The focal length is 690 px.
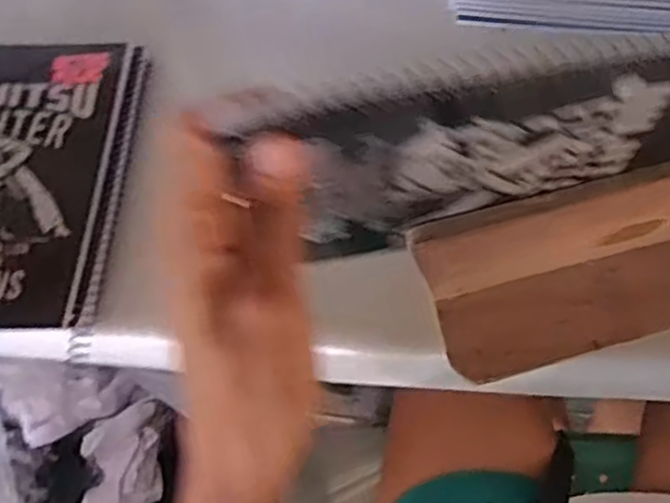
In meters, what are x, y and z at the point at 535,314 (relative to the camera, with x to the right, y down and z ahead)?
(0.118, 0.036, 0.391)

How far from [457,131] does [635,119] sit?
7.8cm

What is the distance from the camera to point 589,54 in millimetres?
429

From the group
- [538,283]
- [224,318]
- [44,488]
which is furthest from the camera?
[44,488]

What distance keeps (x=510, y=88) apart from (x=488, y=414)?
0.415 m

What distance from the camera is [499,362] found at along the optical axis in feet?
1.283

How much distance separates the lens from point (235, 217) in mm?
233

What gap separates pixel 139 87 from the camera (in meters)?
0.498

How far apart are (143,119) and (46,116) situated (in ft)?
0.194

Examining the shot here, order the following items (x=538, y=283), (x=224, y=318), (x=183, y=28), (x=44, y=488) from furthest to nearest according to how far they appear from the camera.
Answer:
1. (x=44, y=488)
2. (x=183, y=28)
3. (x=538, y=283)
4. (x=224, y=318)

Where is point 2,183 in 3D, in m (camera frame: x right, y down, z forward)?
(-0.202, -0.046, 0.485)

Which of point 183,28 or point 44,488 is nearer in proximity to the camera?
point 183,28

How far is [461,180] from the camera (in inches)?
11.41

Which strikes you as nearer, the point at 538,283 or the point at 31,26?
the point at 538,283

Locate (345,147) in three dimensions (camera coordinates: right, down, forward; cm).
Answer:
(0.5, -3.8, 25.1)

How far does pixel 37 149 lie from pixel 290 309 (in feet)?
1.035

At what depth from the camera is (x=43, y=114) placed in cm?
49.6

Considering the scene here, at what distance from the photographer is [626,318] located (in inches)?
14.96

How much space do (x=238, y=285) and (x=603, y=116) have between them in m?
0.150

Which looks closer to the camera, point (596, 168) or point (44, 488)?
point (596, 168)

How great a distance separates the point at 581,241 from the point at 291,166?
7.83 inches

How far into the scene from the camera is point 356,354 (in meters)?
0.453

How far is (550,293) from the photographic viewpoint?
1.283ft
